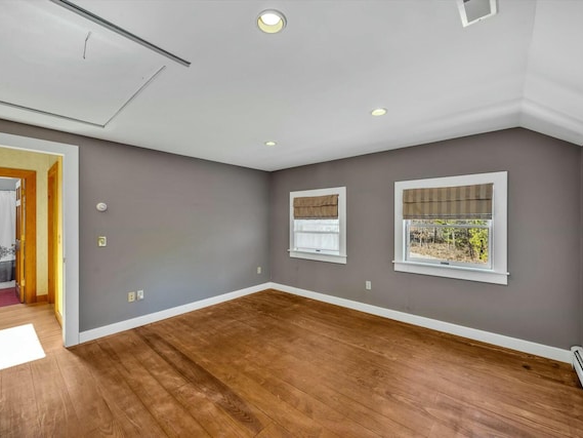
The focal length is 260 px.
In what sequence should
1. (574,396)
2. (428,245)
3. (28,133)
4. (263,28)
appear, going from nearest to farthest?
(263,28) → (574,396) → (28,133) → (428,245)

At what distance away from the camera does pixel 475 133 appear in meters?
3.14

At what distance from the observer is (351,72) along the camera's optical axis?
180 cm

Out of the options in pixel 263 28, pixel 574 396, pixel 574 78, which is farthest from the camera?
pixel 574 396

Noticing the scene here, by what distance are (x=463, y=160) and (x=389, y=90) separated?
1814 millimetres

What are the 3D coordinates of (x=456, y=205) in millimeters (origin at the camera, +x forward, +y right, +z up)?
(3236, 2027, 164)

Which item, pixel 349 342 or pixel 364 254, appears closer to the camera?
pixel 349 342

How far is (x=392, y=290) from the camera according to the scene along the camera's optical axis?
3.82m

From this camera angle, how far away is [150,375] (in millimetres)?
2454

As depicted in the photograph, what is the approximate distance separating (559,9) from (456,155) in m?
2.28

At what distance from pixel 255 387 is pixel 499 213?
10.4 feet

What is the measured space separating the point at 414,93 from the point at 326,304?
3433mm

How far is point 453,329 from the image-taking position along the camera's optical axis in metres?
3.30

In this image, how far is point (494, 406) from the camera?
2061 mm

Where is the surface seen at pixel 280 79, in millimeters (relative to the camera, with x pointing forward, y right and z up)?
(1880, -80, 998)

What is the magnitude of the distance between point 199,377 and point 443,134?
372 centimetres

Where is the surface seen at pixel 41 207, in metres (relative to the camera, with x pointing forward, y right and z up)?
(4.55, -4.35, 0.20)

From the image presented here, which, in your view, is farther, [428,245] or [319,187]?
[319,187]

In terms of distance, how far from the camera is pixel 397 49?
61.1 inches

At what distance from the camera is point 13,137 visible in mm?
2639

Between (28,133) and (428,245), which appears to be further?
(428,245)

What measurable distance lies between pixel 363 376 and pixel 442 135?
2.84 meters

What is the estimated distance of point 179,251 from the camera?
4.06 meters
